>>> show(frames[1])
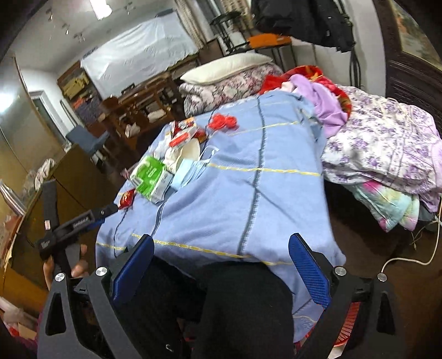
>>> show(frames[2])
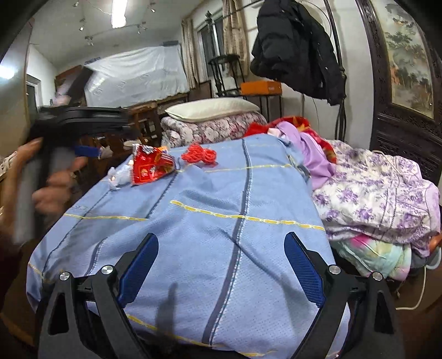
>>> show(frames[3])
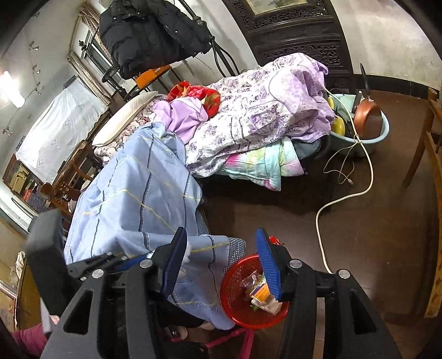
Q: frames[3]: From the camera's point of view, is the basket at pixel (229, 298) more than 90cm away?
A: no
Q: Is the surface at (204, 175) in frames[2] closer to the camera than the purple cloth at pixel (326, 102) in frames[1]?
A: yes
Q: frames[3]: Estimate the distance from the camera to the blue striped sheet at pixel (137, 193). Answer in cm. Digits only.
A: 36.6
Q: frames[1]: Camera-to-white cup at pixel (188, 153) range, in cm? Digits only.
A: 35.1
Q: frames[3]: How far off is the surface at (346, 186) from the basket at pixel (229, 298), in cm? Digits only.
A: 60.0
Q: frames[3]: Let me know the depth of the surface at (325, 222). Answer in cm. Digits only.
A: 53.1
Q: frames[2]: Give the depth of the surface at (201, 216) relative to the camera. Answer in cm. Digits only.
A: 20.8
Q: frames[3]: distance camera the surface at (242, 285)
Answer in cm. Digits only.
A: 46.4
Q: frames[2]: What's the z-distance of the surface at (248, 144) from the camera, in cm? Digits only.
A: 46.6
